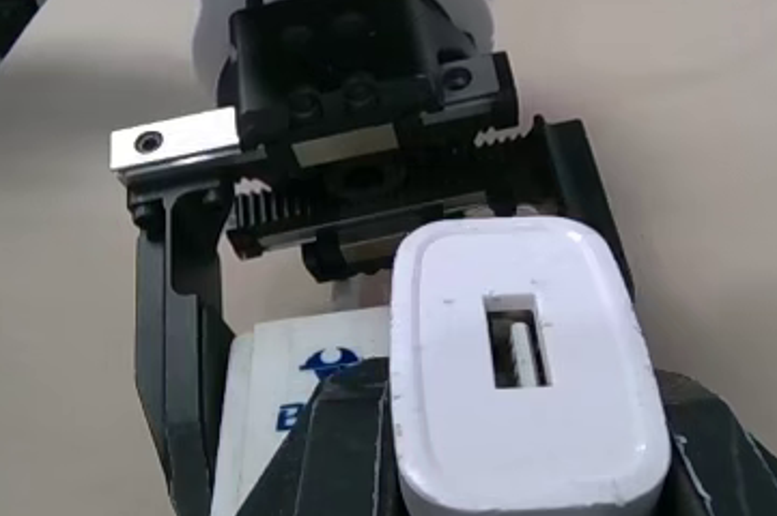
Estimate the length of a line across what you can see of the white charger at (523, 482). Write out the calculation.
Actual size: about 2.1 cm
Edges: (404, 491), (664, 473)
Apparent size = sqrt((664 - 404)^2 + (491 - 473)^2) = 261 px
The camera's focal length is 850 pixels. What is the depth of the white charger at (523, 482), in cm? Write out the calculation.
Distance = focal length * actual size / apparent size = 850 * 2.1 / 261 = 6.8 cm
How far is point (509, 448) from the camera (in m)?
0.068
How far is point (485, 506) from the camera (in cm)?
6.5
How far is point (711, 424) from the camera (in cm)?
7.8
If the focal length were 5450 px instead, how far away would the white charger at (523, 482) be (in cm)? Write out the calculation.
Distance = focal length * actual size / apparent size = 5450 * 2.1 / 261 = 43.9 cm
